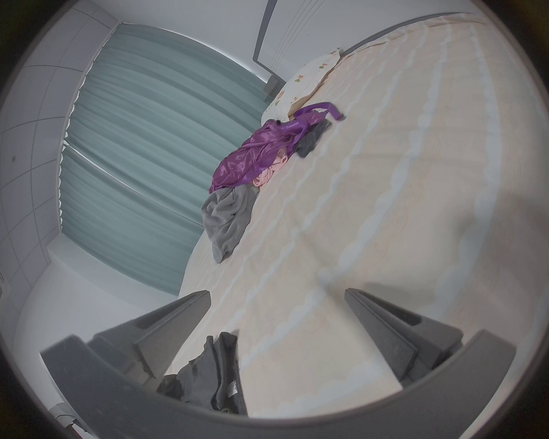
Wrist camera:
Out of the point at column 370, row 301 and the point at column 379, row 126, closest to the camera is the point at column 370, row 301.
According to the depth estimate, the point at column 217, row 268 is 41.5 cm from the camera.
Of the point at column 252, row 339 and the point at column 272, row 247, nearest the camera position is the point at column 252, row 339.
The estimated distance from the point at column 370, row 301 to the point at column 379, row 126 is 19.8 cm.
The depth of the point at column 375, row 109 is 16.0 cm.
